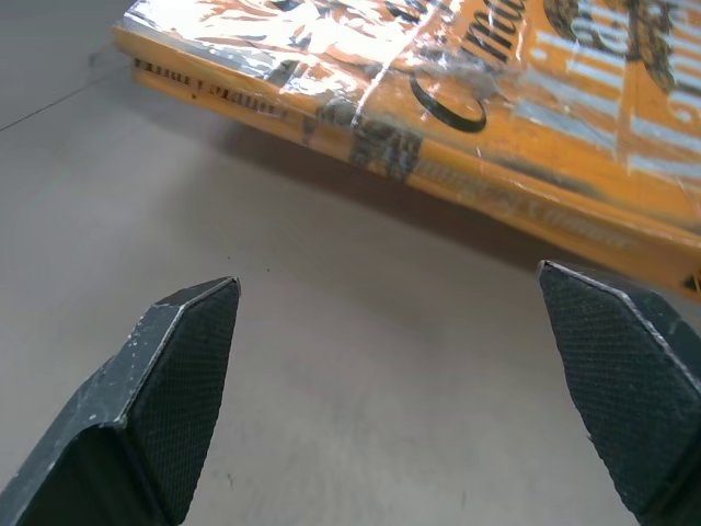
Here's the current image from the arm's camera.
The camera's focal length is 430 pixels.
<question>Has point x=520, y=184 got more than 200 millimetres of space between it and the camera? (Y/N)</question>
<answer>N</answer>
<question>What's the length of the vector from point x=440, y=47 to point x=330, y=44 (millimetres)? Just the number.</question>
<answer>42</answer>
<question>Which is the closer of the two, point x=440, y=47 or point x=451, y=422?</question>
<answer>point x=451, y=422</answer>
